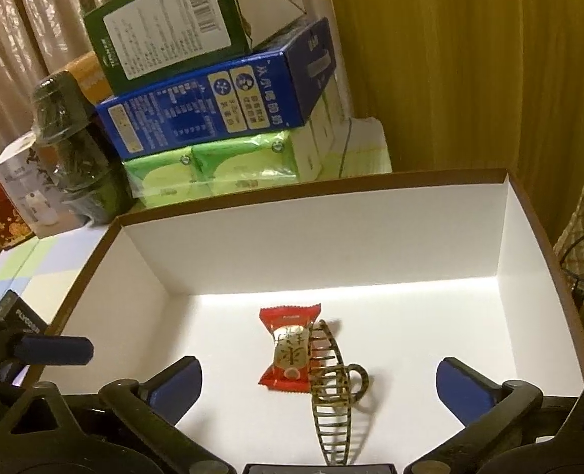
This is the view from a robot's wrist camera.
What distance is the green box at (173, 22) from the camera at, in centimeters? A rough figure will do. 36
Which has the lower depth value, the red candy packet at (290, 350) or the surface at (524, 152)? red candy packet at (290, 350)
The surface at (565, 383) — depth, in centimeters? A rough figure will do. 14
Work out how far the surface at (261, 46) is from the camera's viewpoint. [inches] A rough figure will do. 16
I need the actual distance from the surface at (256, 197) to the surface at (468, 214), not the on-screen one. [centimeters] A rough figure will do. 17
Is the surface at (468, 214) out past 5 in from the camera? Yes
